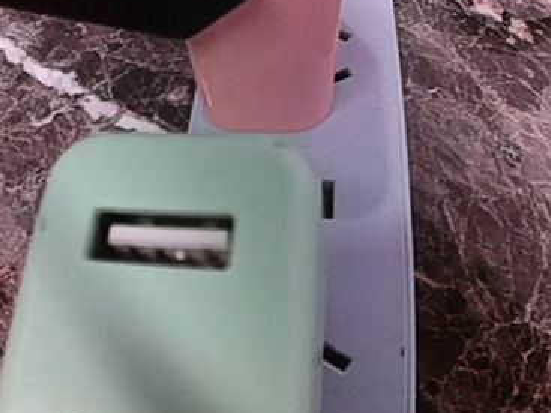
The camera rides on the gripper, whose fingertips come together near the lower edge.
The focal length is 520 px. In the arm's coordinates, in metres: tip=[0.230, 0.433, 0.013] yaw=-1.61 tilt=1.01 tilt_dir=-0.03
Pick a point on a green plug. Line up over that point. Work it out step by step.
Green plug: at (168, 341)
Spot straight below the gripper: (276, 408)
Error right in the image ~ -0.007 m
Error up in the image ~ 0.001 m
Image right, in the arm's axes = (cos(yaw), sin(yaw)) = (cos(-1.61), sin(-1.61)) = (-0.039, -0.999)
Image up, in the arm's axes = (-sin(yaw), cos(yaw)) = (0.999, -0.039)
Move = error right * image right + error up * image up = -0.007 * (-0.039, -0.999) + 0.001 * (0.999, -0.039) = (0.001, 0.007) m
New position = tip + move = (0.230, 0.433) + (0.001, 0.007) = (0.231, 0.440) m
Distance to move = sqrt(0.001**2 + 0.007**2) = 0.007 m
Already lined up (within 0.02 m)? 0.007 < 0.02, so yes
